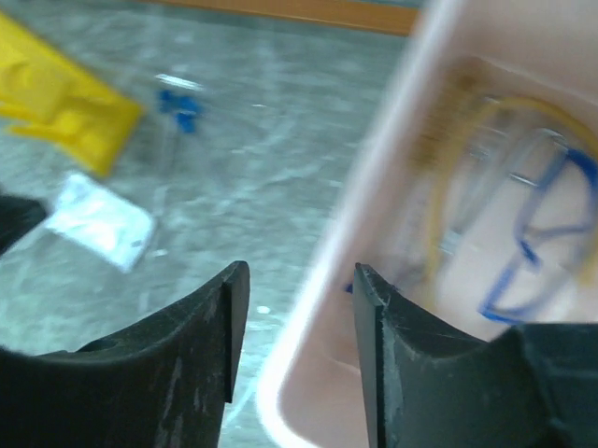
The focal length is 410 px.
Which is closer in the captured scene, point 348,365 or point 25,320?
point 348,365

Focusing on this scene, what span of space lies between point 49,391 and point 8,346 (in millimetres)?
478

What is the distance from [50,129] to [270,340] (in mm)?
287

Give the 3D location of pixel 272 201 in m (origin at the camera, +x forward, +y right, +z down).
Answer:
(0.366, -0.024, -0.021)

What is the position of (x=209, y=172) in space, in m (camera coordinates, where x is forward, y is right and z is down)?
(0.376, -0.082, -0.048)

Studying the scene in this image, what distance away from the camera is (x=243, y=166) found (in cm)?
37.0

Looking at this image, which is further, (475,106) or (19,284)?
(19,284)

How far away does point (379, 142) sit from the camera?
0.205 metres

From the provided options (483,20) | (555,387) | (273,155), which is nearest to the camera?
(555,387)

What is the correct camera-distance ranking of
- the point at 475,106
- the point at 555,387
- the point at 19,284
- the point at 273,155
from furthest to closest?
the point at 19,284 → the point at 273,155 → the point at 475,106 → the point at 555,387

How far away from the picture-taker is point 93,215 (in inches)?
15.74

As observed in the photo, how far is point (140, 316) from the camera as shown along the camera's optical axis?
39.5 cm

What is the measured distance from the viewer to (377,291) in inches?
4.40

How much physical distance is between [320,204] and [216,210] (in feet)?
0.316

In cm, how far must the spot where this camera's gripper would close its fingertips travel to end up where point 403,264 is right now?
21.1

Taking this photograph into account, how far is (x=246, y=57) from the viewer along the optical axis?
366 mm

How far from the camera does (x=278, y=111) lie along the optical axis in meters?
0.362

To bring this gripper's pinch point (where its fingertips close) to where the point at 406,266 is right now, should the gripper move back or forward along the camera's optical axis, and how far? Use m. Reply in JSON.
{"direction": "forward", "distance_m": 0.191}

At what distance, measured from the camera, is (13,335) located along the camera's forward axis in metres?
0.424

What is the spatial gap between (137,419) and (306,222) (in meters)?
0.302

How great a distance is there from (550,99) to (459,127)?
0.069 m

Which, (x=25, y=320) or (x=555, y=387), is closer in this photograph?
(x=555, y=387)

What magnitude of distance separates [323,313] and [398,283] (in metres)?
0.128

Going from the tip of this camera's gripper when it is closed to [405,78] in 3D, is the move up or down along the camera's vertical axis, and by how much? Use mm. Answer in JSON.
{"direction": "up", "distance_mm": 91}

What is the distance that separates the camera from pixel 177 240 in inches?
15.16

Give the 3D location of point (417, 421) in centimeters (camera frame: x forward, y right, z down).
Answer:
(6.5, 1.9, 3.2)

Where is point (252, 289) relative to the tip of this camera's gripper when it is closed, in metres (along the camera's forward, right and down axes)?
(0.223, -0.043, 0.042)
